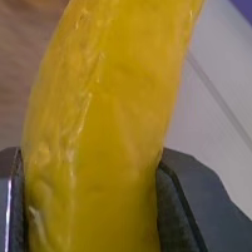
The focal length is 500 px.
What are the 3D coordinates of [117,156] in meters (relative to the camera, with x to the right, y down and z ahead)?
(-0.002, 0.005, 0.076)

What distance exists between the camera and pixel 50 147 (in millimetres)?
77

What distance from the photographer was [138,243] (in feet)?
0.24

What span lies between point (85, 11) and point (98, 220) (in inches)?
1.49

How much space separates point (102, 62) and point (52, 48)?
0.055ft

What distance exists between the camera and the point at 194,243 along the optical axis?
6.6 cm

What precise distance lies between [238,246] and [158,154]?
2.1 cm

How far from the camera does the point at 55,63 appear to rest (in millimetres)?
88

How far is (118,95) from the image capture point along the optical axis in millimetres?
79

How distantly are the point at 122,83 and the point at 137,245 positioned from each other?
0.083 ft

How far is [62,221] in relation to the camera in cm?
7.1

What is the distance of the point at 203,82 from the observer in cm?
33.7

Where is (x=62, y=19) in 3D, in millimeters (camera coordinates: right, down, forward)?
(-13, -21, 97)

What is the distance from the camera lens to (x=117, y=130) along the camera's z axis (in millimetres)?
77
